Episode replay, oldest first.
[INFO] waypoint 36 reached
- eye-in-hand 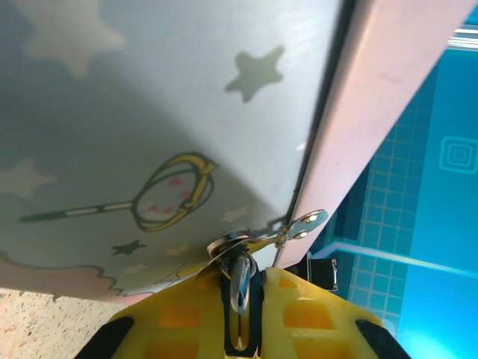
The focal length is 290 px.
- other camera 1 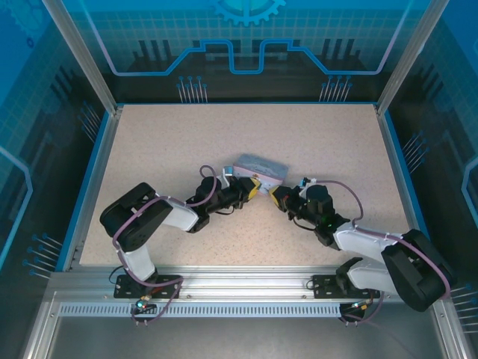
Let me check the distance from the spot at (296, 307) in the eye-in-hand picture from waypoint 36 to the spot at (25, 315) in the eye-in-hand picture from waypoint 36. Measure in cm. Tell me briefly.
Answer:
Roughly 15.2 cm in a straight line.
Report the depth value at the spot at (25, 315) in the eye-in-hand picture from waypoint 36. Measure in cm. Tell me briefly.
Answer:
Around 14.8 cm.
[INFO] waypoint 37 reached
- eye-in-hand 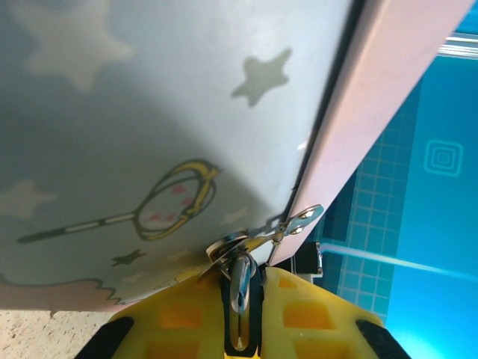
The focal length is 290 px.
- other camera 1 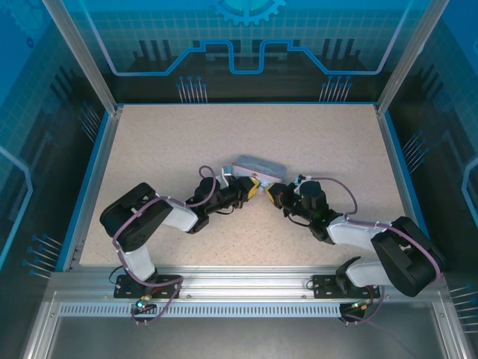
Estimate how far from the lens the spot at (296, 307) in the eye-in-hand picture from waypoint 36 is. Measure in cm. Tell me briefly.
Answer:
Somewhere near 6.8 cm.
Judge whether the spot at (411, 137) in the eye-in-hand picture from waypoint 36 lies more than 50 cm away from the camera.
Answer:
yes
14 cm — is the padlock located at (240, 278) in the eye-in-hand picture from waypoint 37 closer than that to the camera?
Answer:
yes
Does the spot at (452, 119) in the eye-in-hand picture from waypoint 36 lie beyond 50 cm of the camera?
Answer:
yes
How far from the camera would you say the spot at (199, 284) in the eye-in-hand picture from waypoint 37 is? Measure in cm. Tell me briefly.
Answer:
Roughly 7.9 cm.
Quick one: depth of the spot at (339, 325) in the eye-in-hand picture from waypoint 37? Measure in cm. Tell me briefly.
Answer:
6.0 cm, roughly.
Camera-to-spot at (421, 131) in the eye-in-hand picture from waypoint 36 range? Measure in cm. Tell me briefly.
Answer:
Looks like 64.4 cm.
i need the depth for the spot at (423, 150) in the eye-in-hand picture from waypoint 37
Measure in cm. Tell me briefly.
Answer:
That's 65.1 cm.
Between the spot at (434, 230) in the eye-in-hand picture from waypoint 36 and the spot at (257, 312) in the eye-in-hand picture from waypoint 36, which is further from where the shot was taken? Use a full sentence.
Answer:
The more distant is the spot at (434, 230) in the eye-in-hand picture from waypoint 36.
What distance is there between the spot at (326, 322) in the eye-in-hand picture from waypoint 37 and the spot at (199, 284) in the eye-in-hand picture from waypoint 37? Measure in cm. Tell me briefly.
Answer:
~3.3 cm
